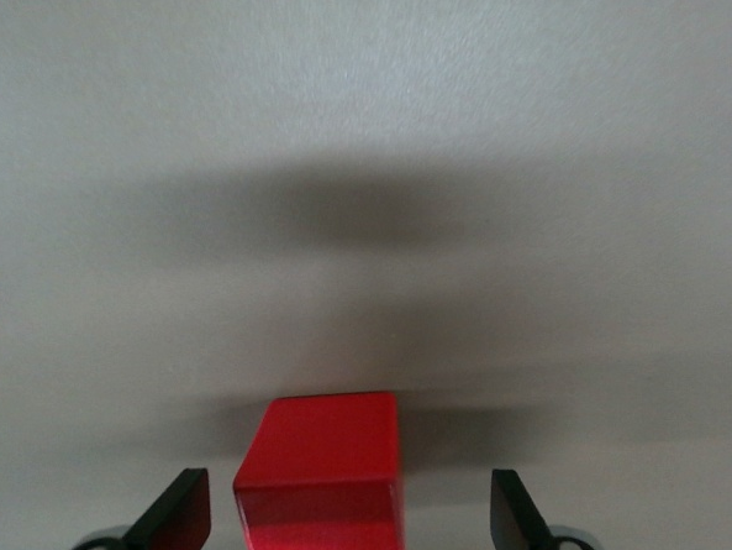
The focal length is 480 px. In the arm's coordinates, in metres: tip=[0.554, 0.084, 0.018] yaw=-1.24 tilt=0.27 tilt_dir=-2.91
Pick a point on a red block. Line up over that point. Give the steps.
Red block: at (324, 492)
Spot straight below the gripper: (351, 480)
Gap right in the image ≈ -0.005 m
Gap up in the image ≈ 0.020 m, after correcting for the viewing angle (in raw pixels, the point is below the landing spot)
Image right, in the arm's axes = (cos(yaw), sin(yaw)) = (cos(-1.24), sin(-1.24)) = (0.325, -0.946)
Image up, in the arm's axes = (-sin(yaw), cos(yaw)) = (0.946, 0.325)
Move = gap right × image right + gap up × image up = -0.005 × (0.325, -0.946) + 0.020 × (0.946, 0.325) = (0.017, 0.011) m
Goal = tip + move = (0.554, 0.084) + (0.017, 0.011) = (0.571, 0.095) m
Length of the move = √(0.017² + 0.011²) = 0.02025 m
Already lined up (within 0.02 m)? 0.02025 ≥ 0.02, so no
